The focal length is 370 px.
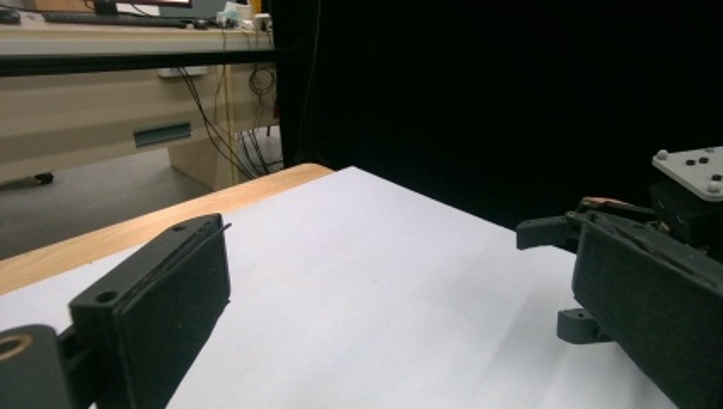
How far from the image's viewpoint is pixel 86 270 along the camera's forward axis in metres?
0.361

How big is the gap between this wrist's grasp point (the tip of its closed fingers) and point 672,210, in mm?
228

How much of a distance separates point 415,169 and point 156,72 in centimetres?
98.3

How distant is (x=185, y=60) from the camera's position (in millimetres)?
1056

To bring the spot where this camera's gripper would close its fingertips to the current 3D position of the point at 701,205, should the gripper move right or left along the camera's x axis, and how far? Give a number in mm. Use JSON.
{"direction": "right", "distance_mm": 197}

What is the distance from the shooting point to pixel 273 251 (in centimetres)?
41.6

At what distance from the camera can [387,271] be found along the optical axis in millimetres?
402

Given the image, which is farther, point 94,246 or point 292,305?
point 94,246

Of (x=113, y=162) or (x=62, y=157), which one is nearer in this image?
(x=62, y=157)

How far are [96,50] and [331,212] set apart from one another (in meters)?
1.098

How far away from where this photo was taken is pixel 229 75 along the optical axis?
1.507m

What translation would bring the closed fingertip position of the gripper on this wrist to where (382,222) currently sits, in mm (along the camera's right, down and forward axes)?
(18, 16, 379)

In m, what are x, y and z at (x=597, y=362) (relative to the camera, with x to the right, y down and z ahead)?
(0.202, 0.135, 0.314)

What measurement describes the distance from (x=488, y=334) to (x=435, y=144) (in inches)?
39.57

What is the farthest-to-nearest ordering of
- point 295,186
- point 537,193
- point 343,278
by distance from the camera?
point 537,193 > point 295,186 > point 343,278

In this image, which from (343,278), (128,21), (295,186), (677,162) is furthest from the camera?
(128,21)

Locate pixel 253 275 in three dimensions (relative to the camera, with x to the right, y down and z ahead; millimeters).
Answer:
(-111, 73, 379)

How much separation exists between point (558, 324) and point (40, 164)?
4.834ft

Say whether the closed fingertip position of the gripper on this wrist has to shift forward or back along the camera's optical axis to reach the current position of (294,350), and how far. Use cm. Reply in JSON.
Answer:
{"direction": "forward", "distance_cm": 18.8}

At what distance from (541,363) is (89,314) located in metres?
0.339

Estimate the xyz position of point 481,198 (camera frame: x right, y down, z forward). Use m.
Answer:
(0.387, -0.019, 1.199)

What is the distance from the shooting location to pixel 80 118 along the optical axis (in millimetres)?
1184

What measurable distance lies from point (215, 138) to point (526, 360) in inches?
60.62

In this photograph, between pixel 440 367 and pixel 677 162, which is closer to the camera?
pixel 677 162

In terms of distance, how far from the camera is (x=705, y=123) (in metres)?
0.785

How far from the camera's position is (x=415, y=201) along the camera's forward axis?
548 mm

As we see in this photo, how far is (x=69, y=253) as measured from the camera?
410 millimetres
